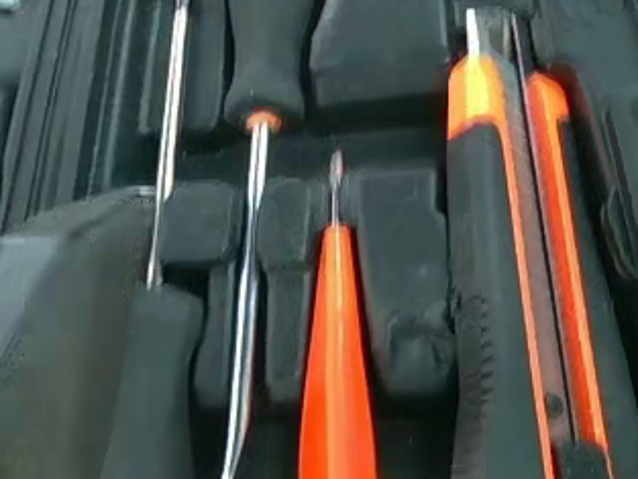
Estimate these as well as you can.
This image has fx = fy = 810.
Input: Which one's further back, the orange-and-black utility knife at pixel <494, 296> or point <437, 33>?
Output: point <437, 33>
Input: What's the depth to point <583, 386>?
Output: about 15 cm
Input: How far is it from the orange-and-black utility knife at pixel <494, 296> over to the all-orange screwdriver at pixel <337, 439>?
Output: about 4 cm
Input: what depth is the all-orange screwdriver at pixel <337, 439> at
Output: about 15 cm
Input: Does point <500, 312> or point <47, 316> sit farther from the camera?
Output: point <500, 312>
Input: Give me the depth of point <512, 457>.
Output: about 13 cm
